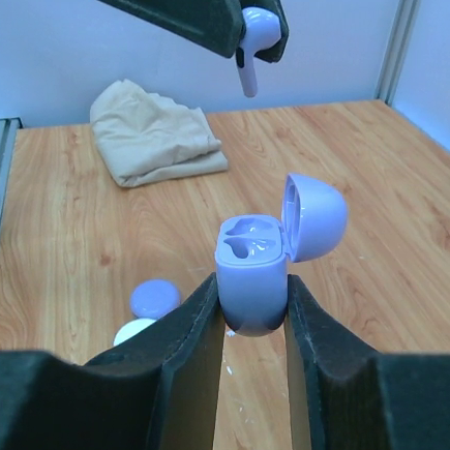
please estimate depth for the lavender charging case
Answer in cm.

11.8

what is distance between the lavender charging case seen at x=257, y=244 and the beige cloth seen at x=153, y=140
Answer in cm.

55.3

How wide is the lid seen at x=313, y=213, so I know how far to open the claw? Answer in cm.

2.0

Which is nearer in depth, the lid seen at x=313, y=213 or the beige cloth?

lid

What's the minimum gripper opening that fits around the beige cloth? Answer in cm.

18.3

